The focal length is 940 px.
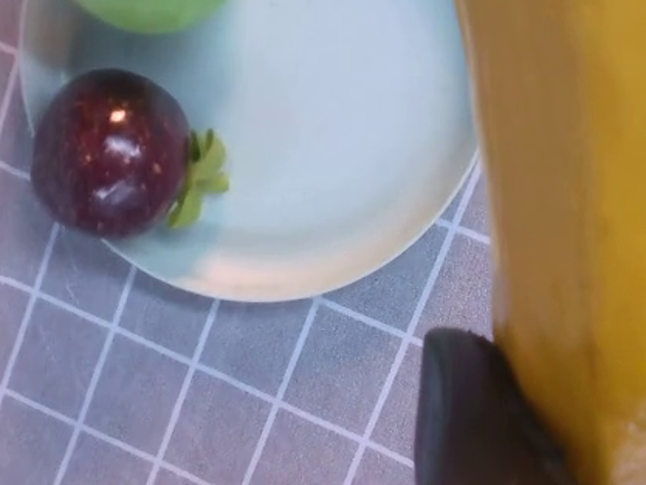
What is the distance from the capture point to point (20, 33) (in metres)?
0.37

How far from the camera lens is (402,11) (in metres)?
0.35

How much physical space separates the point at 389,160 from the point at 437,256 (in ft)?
0.14

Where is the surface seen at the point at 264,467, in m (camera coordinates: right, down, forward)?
(-0.025, 0.094, 0.397)

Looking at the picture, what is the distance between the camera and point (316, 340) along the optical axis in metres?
0.38

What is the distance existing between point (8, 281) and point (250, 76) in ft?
0.47

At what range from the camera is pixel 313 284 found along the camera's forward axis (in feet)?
1.19

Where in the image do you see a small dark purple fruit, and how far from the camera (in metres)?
[107,149], 0.324 metres

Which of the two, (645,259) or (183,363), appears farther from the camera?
(183,363)

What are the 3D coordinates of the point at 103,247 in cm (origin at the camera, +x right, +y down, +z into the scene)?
(-9.4, 0.2, 39.5)

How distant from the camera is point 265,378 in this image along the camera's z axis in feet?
1.28

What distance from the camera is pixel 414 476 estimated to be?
1.264 feet

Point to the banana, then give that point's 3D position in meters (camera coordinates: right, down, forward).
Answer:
[604, 106], at (0.024, -0.012, 0.082)

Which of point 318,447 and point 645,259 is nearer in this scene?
point 645,259

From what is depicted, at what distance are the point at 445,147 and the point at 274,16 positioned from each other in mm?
83

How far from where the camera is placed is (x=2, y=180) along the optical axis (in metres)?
0.40

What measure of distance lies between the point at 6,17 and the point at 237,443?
204 mm

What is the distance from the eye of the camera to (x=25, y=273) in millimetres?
403

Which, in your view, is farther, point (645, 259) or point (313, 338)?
point (313, 338)
